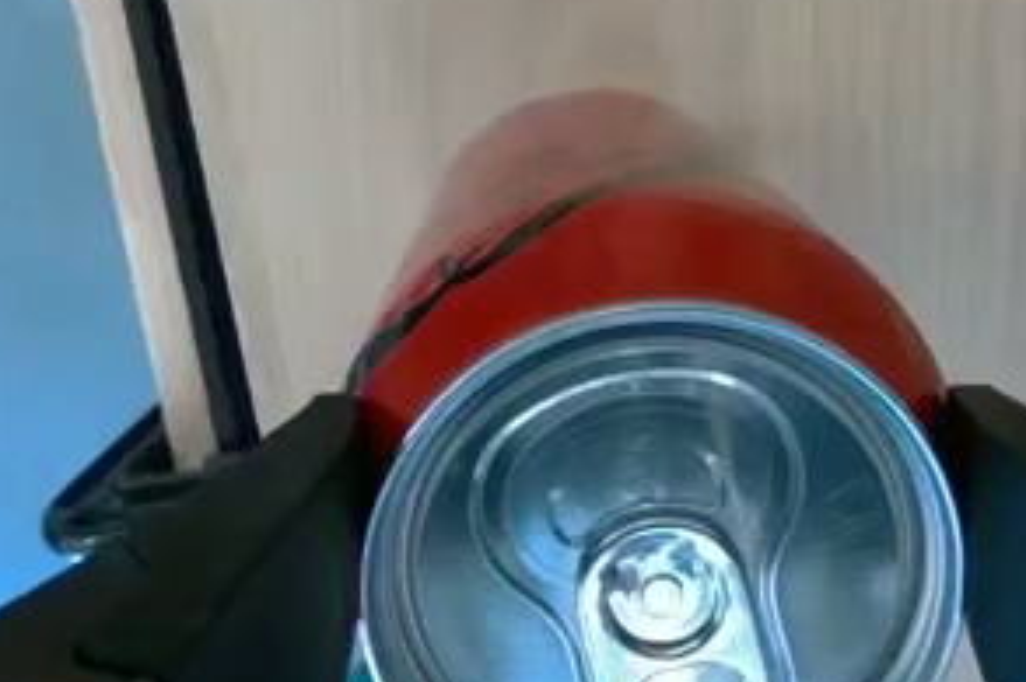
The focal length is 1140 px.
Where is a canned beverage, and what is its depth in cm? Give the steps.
Location: (663, 550)
Endpoints: (385, 484), (934, 456)
Apparent size = √((934 - 385)² + (484 - 456)²) = 550 px
Physical size ≈ 4.5 cm
Depth = focal length · physical size / apparent size = 1140 · 4.5 / 550 = 9.3 cm
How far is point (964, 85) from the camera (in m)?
0.211
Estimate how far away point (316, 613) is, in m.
0.088
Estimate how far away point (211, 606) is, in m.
0.067
